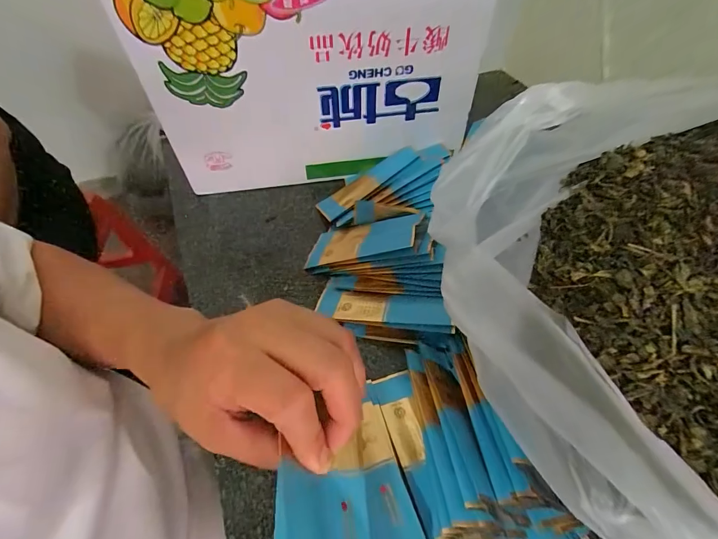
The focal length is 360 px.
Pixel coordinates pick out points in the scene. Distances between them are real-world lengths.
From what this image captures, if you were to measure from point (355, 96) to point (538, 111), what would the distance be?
214 millimetres

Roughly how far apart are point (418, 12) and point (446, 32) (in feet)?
0.120

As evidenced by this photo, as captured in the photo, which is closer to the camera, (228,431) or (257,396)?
(257,396)

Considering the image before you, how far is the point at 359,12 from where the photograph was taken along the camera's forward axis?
1.077 feet

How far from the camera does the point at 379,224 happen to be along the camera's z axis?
1.190 ft

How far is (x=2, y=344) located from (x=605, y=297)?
1.022ft

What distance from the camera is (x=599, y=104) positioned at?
9.54 inches

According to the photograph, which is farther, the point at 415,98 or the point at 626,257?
the point at 415,98

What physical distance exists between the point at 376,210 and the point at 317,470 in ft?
0.840

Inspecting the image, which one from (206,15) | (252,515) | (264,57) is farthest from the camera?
(264,57)

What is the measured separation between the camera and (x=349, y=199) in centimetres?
41.7

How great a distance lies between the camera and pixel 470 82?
393 mm

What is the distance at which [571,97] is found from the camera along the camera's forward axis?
0.787 ft

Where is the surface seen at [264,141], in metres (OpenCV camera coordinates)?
(-0.109, -0.147, 0.413)

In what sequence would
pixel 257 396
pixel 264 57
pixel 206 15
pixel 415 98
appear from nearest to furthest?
pixel 257 396 → pixel 206 15 → pixel 264 57 → pixel 415 98

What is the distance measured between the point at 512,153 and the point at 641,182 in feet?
0.242

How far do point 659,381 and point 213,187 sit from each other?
452mm

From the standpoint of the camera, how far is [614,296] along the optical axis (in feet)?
0.580

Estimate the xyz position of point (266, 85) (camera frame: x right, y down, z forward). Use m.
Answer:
(-0.093, -0.185, 0.362)

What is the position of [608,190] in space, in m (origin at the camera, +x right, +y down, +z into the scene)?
(0.140, -0.045, 0.202)

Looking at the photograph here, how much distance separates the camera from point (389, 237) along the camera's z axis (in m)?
0.336

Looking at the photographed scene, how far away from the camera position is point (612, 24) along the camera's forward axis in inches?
18.62

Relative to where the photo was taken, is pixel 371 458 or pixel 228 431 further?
pixel 371 458
